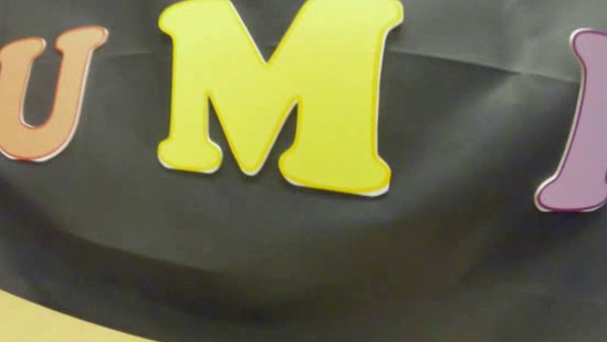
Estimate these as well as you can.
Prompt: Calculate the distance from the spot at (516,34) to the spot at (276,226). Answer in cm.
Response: 47.3 cm

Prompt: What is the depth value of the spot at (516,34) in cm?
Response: 39.4 cm

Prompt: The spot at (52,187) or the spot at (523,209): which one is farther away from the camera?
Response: the spot at (52,187)

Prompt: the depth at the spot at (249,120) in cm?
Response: 48.2 cm

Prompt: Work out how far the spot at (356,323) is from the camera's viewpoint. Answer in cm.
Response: 51.7 cm

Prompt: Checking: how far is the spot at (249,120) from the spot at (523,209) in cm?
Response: 41.3 cm

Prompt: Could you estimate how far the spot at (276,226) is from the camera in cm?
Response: 49.9 cm

